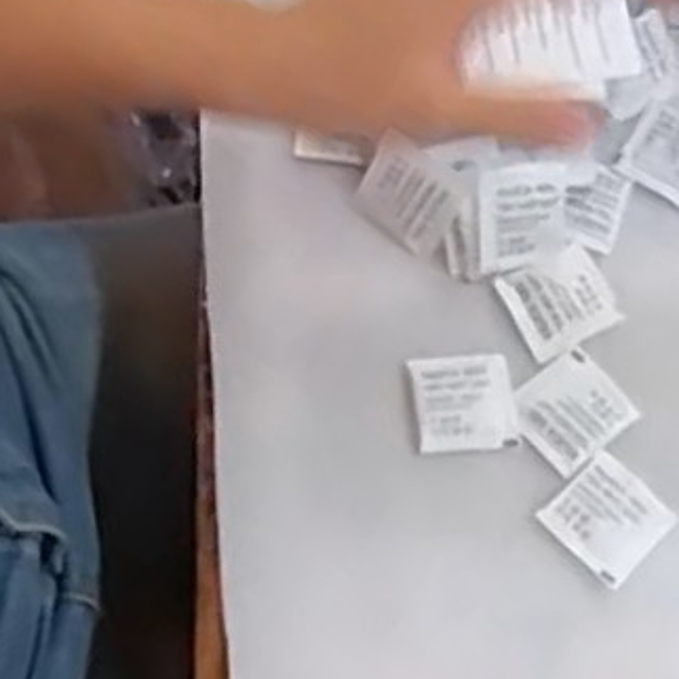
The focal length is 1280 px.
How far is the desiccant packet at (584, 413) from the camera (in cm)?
50.0
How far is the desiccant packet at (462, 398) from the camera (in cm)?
50.5
